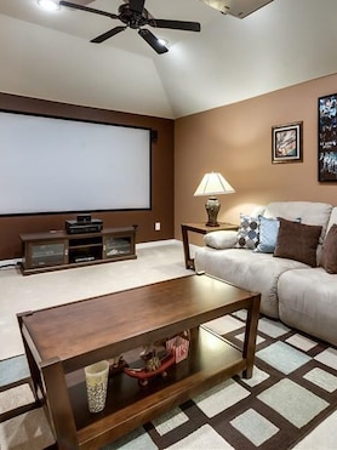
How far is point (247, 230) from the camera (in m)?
3.473
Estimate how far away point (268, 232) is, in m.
3.232
